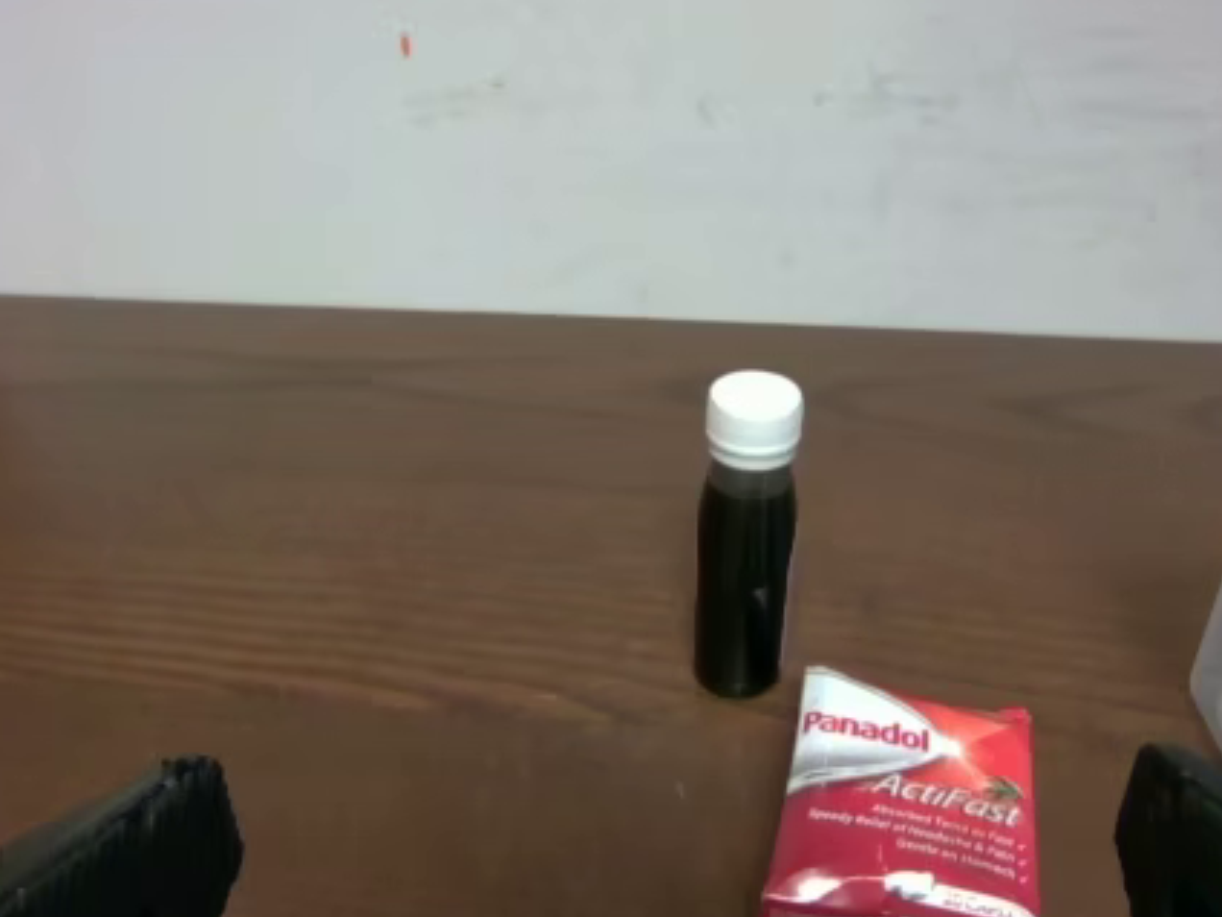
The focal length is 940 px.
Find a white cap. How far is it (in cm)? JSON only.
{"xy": [753, 402], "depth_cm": 28.7}
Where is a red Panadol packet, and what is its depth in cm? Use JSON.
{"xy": [900, 892], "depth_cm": 23.2}
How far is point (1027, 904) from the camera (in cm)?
23.1
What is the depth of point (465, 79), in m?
0.548
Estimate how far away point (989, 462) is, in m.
0.470
